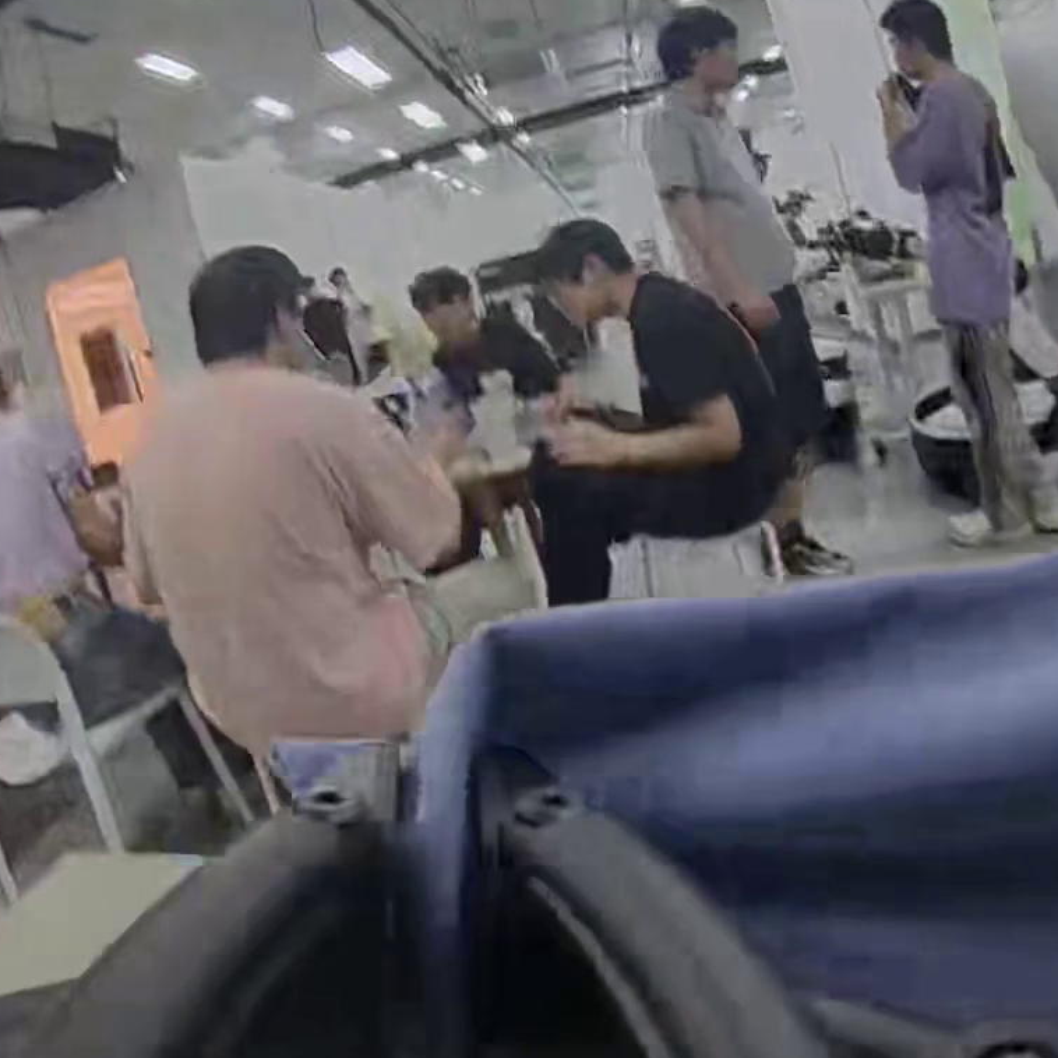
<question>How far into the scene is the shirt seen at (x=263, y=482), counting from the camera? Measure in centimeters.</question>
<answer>122.8 cm.</answer>
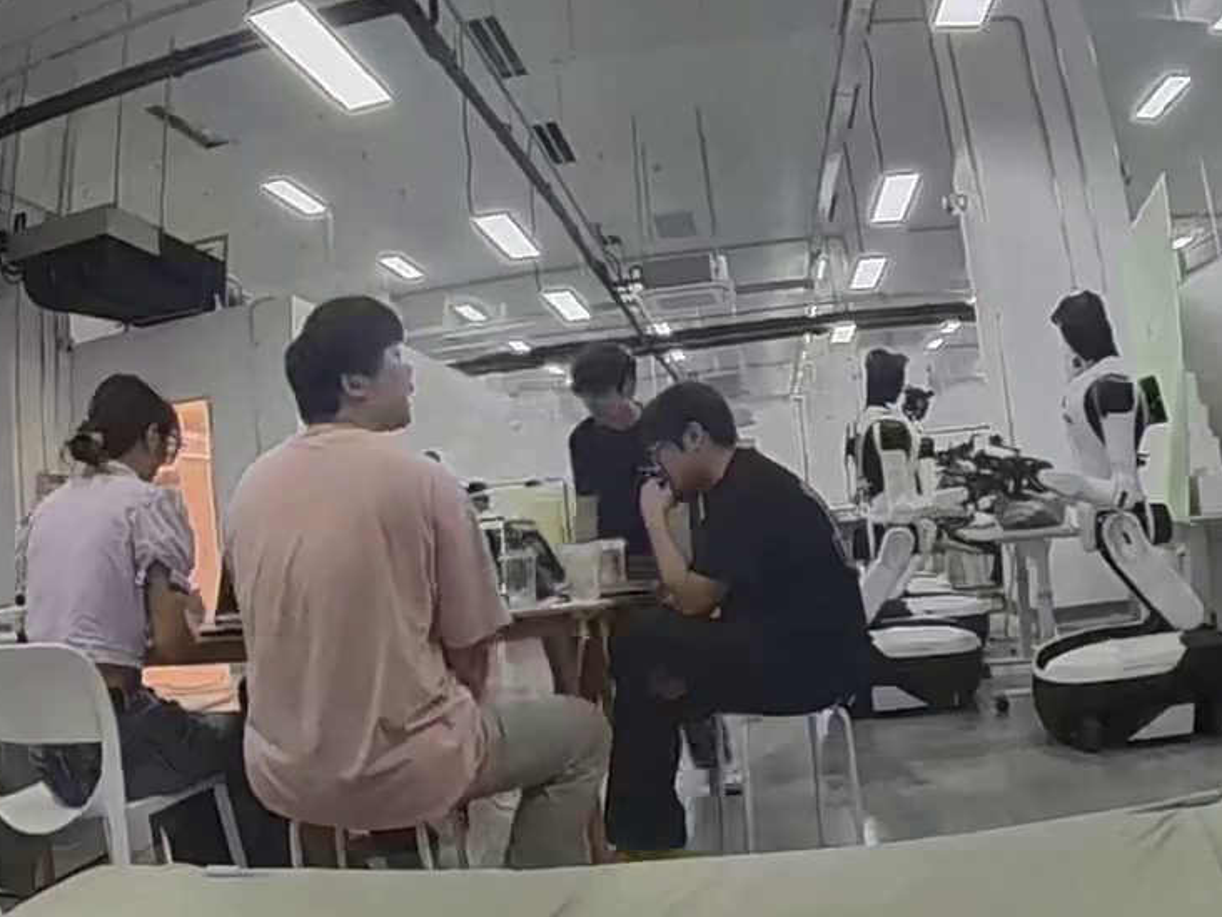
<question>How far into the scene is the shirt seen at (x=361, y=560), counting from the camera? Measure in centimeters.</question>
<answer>152.5 cm.</answer>
